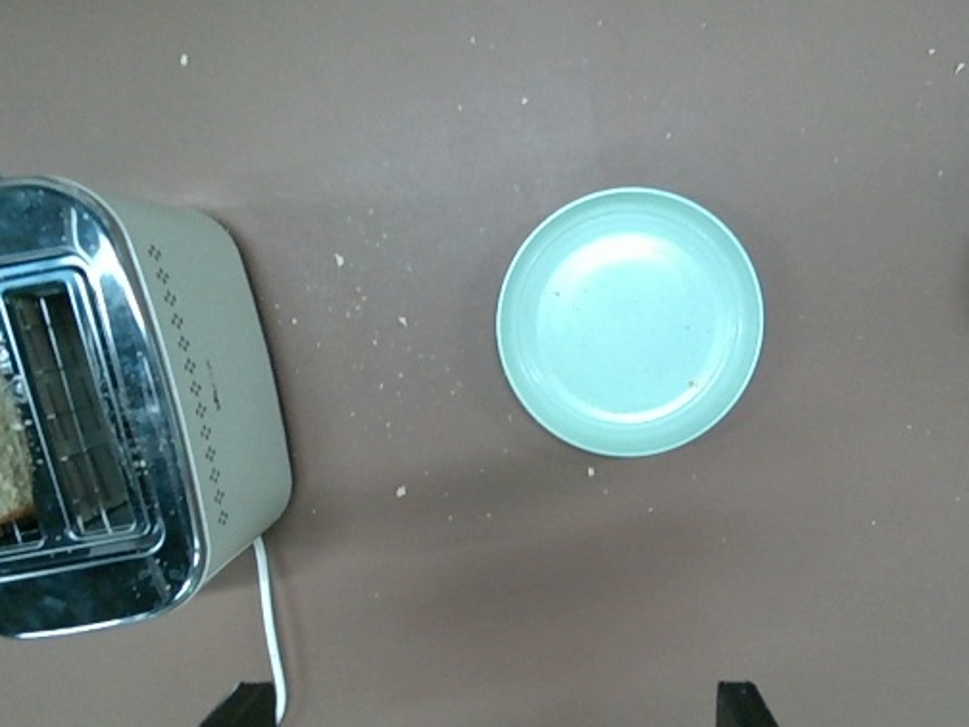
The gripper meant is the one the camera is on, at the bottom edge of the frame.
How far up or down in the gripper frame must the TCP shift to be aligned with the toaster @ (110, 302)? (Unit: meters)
Move the gripper 0.101 meters up.
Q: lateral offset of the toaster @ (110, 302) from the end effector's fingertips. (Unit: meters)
For the toaster @ (110, 302): 0.218 meters left.
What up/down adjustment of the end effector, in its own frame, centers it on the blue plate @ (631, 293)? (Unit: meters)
It's 0.119 meters up in the gripper's frame.
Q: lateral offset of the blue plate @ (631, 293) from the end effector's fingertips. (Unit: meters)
For the blue plate @ (631, 293): 0.074 meters right.
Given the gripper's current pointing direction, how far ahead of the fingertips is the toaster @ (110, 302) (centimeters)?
It's 23.2 centimeters.
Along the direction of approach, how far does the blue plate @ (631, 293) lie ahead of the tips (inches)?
Close to 16.3 inches.
